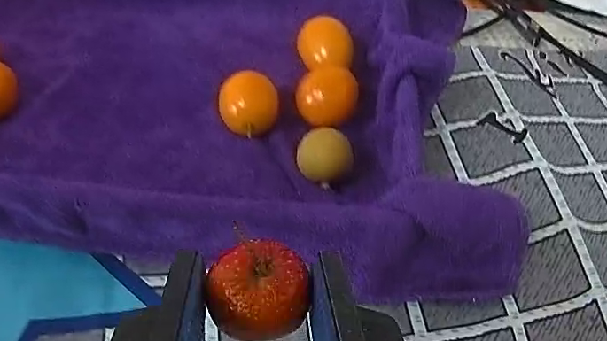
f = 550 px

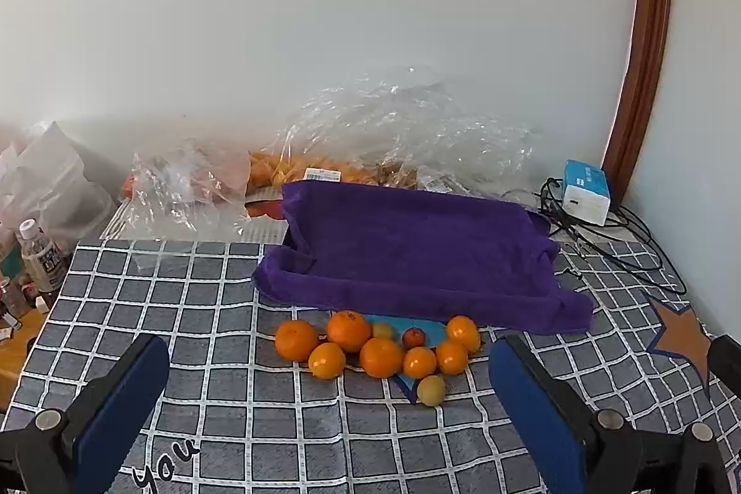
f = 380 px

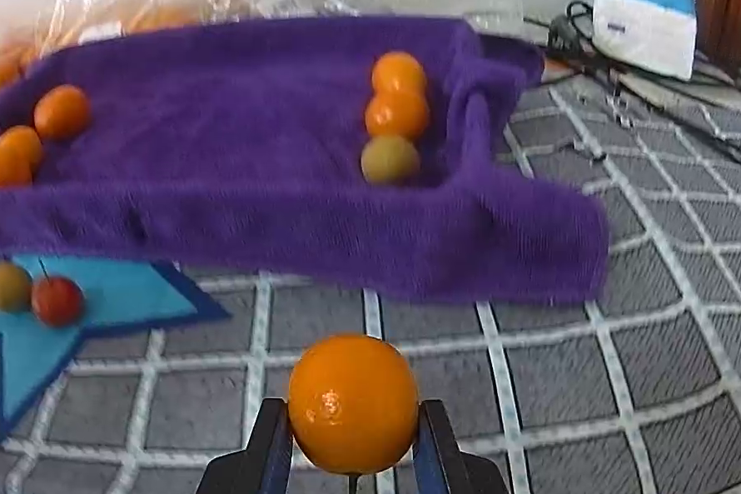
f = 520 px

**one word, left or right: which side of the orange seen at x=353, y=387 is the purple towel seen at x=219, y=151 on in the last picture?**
left

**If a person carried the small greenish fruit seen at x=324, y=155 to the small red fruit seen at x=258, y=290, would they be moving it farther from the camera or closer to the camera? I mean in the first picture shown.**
closer

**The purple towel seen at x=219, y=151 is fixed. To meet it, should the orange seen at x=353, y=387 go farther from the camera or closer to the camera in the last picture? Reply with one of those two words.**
farther

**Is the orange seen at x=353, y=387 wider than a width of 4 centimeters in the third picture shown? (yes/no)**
no

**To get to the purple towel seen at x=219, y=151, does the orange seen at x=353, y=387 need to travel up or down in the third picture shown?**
up

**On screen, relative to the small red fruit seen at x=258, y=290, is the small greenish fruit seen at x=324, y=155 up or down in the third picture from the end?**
up

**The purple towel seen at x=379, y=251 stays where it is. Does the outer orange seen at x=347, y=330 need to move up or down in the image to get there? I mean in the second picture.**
up

